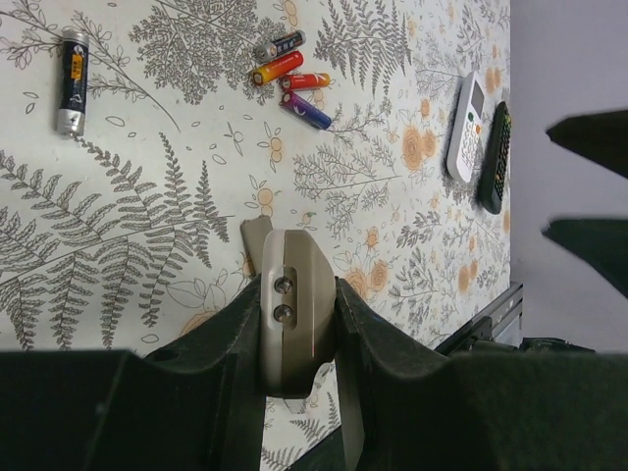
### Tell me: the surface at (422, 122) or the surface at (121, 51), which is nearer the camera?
The surface at (121, 51).

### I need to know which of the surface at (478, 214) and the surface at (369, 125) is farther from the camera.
The surface at (478, 214).

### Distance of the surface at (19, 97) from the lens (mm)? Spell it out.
One hundred fifty-two millimetres.

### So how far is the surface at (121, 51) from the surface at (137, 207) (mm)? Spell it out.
Seventy-four millimetres.

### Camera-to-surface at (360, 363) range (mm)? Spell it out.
Seventy-two millimetres.

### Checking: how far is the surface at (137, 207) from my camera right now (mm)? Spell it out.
One hundred ninety millimetres.

